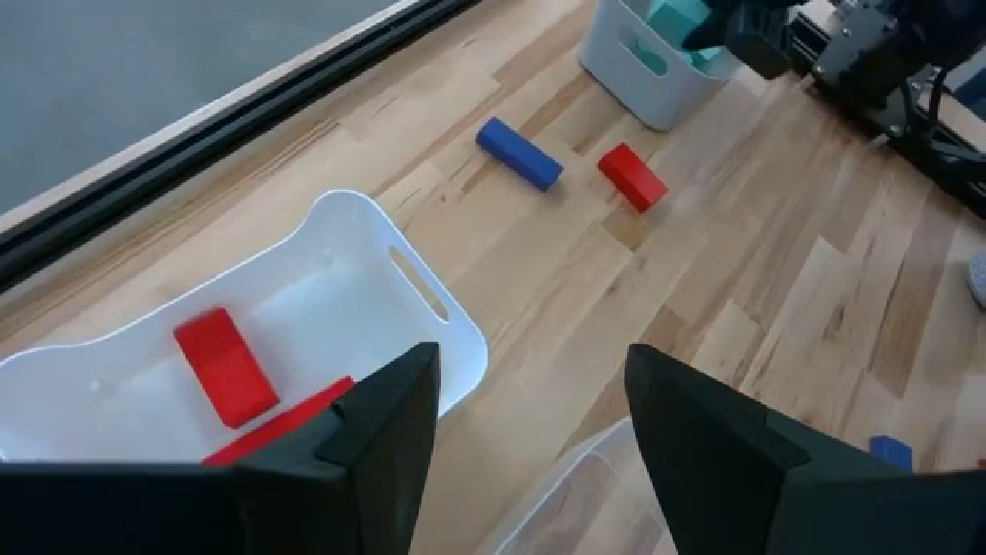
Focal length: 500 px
<question>To back off from the red block at x=624, y=168, should the gripper slide right or left?
(A) right
(B) left</question>
<answer>(B) left</answer>
<question>Which sideways direction, as seen in the image, moves the gripper toward the white bin at x=663, y=97?
(A) left
(B) right</question>
<answer>(B) right</answer>
<question>I need the blue bar block at x=501, y=141 at the white bin at x=663, y=97. Do I move it left or right in the picture?
(A) left
(B) right</question>
<answer>(B) right</answer>
<question>If the gripper moves 0.2 m straight forward, do its fingertips undershoot the position level with the white bin at x=663, y=97?
(A) No
(B) Yes</question>
<answer>(B) Yes</answer>
